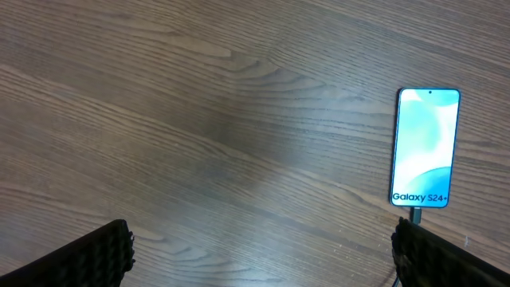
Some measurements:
<question>50 cm forward along the gripper axis — would that still leave it short of the phone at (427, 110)?</question>
<answer>No</answer>
<question>Does the phone lie left or right of the jaws?</question>
<answer>Right</answer>
